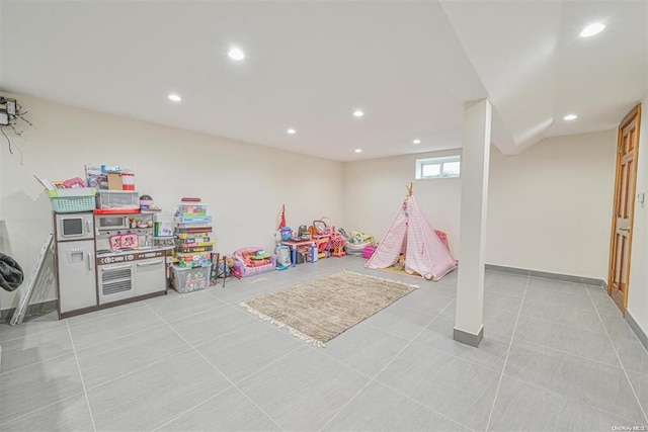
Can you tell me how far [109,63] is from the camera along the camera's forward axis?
232 centimetres

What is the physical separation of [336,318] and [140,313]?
2497 millimetres

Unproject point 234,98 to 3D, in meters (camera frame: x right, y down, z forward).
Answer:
(-1.07, -1.40, 3.07)

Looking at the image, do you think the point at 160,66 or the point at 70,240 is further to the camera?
the point at 70,240

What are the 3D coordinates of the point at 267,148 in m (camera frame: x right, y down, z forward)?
(-1.26, -1.53, 5.78)

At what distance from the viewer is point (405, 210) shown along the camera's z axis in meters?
5.56

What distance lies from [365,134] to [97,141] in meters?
4.06

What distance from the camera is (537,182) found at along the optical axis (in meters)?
4.88

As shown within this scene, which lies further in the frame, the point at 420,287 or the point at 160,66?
the point at 420,287

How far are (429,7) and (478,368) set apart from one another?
105 inches

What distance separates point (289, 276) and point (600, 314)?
14.9 ft

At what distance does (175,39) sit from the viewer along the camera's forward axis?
1.97 meters

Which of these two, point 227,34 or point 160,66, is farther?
point 160,66

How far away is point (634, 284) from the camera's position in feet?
9.68

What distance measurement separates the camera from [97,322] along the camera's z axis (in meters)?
3.00

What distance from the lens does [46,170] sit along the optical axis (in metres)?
3.24

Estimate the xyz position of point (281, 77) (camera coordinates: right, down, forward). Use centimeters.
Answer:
(-41, -136, 253)

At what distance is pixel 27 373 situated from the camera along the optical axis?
2.10 meters

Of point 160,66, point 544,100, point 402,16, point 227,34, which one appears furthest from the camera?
point 544,100

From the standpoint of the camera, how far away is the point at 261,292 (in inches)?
159

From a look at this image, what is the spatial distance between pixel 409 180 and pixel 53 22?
6235 millimetres

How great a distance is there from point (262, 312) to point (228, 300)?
2.35ft

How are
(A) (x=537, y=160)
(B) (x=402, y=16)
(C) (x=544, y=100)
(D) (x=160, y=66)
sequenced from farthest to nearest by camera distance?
(A) (x=537, y=160) → (C) (x=544, y=100) → (D) (x=160, y=66) → (B) (x=402, y=16)
